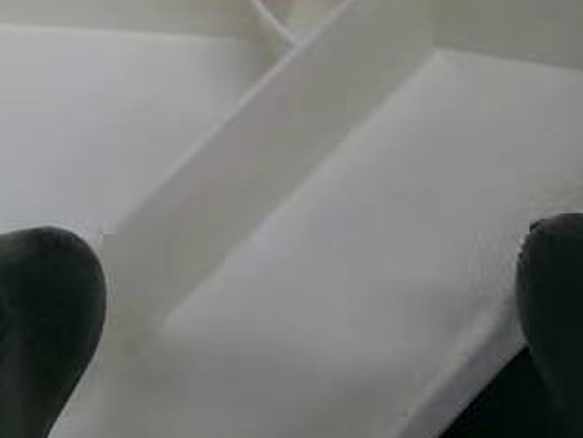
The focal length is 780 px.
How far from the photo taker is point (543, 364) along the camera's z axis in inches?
3.64

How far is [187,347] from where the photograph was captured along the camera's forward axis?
0.431 feet

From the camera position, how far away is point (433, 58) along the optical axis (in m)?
0.155

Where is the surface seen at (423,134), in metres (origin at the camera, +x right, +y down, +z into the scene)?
(0.024, -0.016, 0.147)

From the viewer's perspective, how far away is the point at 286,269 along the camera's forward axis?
13.8 cm

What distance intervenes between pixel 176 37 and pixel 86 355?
9.8 cm

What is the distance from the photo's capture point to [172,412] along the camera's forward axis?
4.95 inches

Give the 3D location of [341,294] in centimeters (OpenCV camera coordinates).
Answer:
(0.8, 1.3, 13.3)

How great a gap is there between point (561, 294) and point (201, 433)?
0.060 metres

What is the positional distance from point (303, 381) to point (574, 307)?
0.049 m

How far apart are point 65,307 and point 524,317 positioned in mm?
54

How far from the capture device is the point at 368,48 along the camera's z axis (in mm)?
147

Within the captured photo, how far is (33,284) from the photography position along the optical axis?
7.8 centimetres

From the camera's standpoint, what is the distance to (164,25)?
0.556 ft

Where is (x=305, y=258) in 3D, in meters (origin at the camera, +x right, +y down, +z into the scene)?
(0.002, 0.007, 0.139)

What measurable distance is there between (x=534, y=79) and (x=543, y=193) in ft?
0.091

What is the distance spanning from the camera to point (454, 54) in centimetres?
15.4
